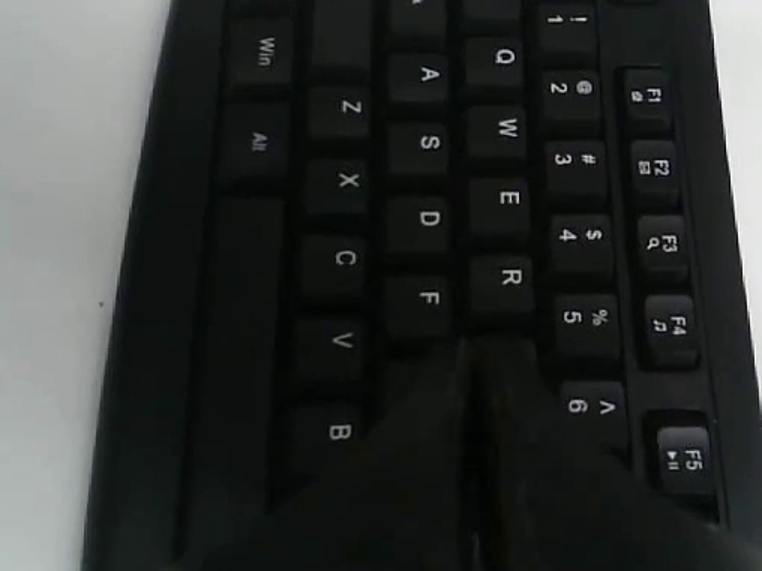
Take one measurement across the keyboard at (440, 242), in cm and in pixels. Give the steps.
Actual span ≈ 14.3 cm
Edges: (122, 272), (732, 215)
Span in the image = √((732 − 122)² + (272 − 215)²) = 613 px
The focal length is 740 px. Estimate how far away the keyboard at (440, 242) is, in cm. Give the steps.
Distance from the camera = focal length × actual span ÷ span in the image = 740 × 14.3 ÷ 613 = 17.3 cm
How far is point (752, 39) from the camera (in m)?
0.21
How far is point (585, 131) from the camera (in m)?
0.18
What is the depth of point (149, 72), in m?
0.20
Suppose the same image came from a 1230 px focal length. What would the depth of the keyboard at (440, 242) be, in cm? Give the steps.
Distance from the camera = focal length × actual span ÷ span in the image = 1230 × 14.3 ÷ 613 = 28.7 cm
